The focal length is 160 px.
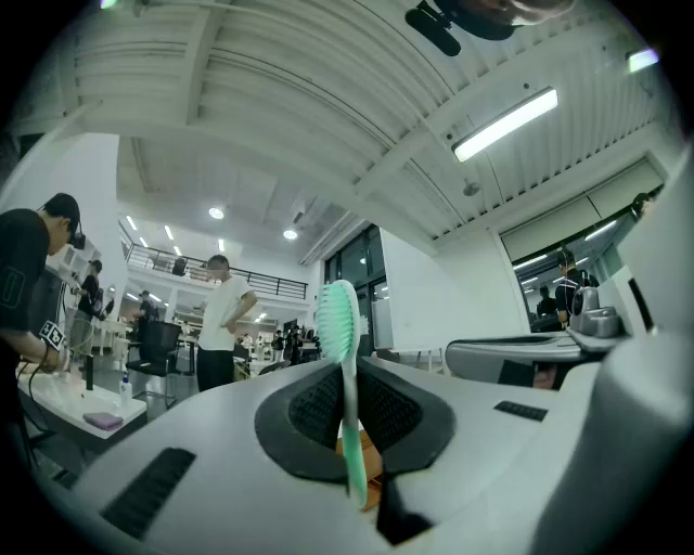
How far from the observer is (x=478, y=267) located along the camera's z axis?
85.57 inches

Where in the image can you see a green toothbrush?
[349, 379]

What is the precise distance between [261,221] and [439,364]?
679.0 cm

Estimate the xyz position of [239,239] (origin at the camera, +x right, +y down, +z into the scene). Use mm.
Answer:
(-4235, -1447, 5560)

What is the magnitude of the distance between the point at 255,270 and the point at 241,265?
1.895 ft

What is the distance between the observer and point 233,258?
5.445m

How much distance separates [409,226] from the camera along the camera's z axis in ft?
7.479

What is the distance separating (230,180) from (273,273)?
12.111 ft

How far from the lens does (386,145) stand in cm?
128.9

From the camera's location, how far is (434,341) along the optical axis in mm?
2508

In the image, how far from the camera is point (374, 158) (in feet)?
4.658

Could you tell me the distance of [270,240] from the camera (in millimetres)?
6183

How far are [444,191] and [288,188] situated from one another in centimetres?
446.7

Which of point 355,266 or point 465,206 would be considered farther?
point 355,266

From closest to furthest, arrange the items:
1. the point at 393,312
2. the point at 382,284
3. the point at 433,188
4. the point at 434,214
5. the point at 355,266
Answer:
1. the point at 433,188
2. the point at 434,214
3. the point at 393,312
4. the point at 382,284
5. the point at 355,266

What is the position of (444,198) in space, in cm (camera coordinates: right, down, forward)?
(125.2, -101.7, 184.6)

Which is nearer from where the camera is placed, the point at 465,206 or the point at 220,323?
the point at 220,323

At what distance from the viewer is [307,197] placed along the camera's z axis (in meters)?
4.600
